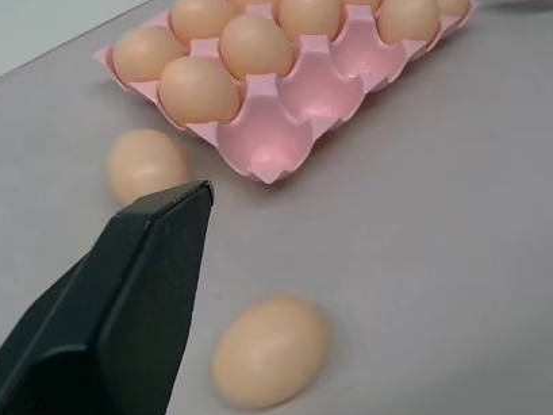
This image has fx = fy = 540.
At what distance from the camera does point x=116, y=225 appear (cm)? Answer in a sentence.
The estimated depth of point x=116, y=225 from the camera is 7.9 cm.

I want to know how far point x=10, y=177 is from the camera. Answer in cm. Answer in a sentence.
The estimated depth of point x=10, y=177 from the camera is 28.8 cm.

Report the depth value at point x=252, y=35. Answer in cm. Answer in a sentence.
In camera coordinates, point x=252, y=35 has a depth of 29.0 cm.

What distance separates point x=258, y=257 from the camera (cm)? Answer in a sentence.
The z-distance from the camera to point x=258, y=257 is 25.9 cm.

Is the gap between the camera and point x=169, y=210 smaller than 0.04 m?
No

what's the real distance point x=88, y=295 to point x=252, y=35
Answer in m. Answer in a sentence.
Point x=252, y=35 lies at a distance from point x=88, y=295 of about 0.247 m.

